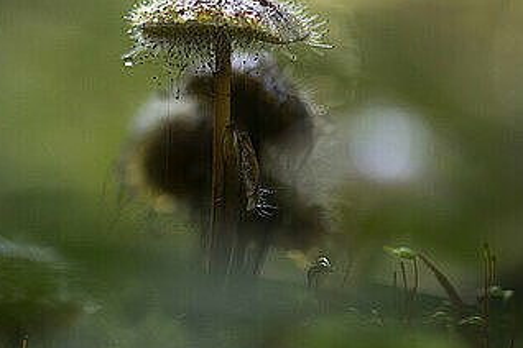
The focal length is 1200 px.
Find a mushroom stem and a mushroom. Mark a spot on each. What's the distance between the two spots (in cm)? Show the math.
Mushroom stem: at (219, 156), depth ≈ 12.3 cm
Mushroom: at (214, 41), depth ≈ 12.2 cm
Offset in the image plane ≈ 1.2 cm
Depth offset = 12.3 - 12.2 = 0.1 cm
Straight-line distance = sqrt(offset in the image plane^2 + depth offset^2) = sqrt(1.2^2 + 0.1^2) = 1.2 cm
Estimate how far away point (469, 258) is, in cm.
13.5
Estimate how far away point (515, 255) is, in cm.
13.6
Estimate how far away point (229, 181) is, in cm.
12.3
